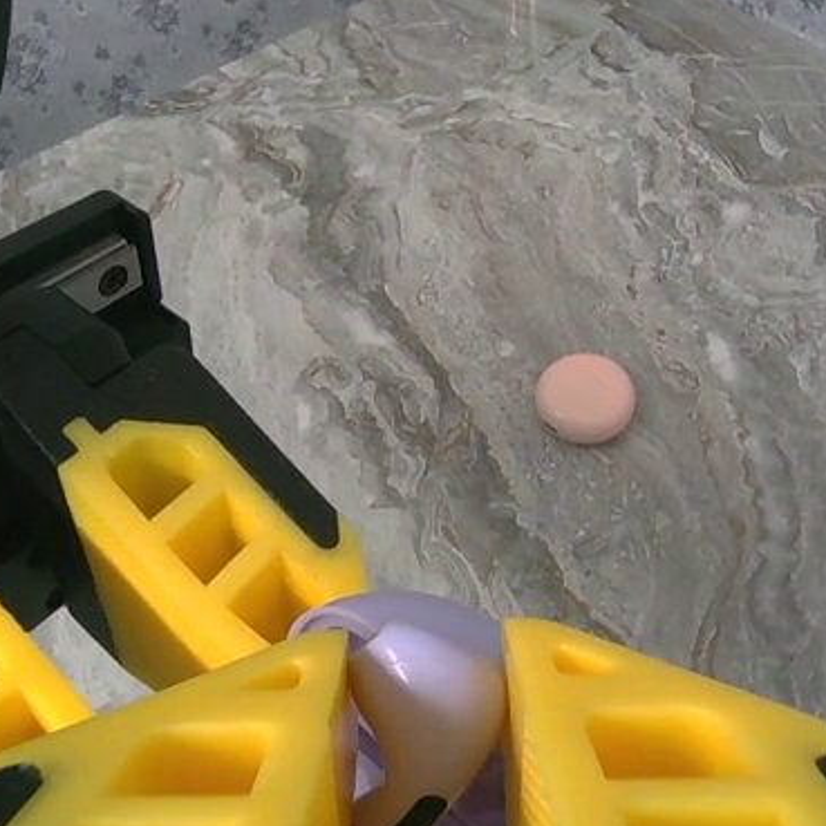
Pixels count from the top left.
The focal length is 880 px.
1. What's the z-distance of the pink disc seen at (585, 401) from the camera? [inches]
17.0 in.
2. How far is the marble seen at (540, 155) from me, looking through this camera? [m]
0.579 m.
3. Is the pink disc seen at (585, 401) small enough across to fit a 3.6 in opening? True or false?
True.
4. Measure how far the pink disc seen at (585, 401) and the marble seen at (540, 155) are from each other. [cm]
21.1 cm.
